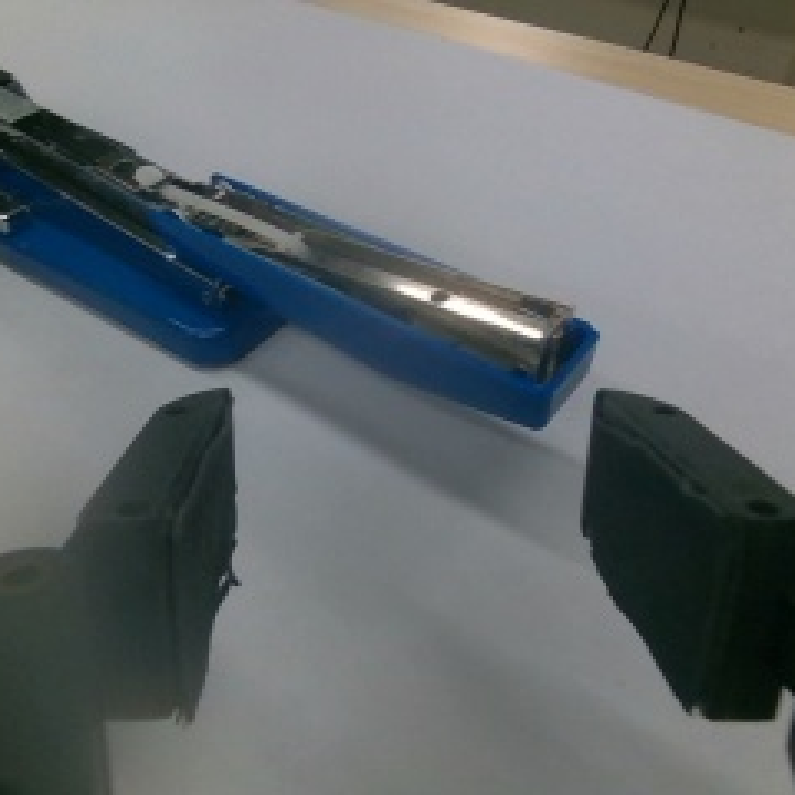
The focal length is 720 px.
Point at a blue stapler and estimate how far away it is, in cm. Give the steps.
Pixel: (200, 260)
Opposite edges: (214, 365), (282, 200)
Size in the image = sqrt((282 - 214)^2 + (365 - 200)^2) = 178 px
Actual size ≈ 4.6 cm
Distance from the camera = focal length * actual size / size in the image = 720 * 4.6 / 178 = 18.6 cm
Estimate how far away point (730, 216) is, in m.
0.24
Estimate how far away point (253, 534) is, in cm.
15.5
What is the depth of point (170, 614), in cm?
6.9
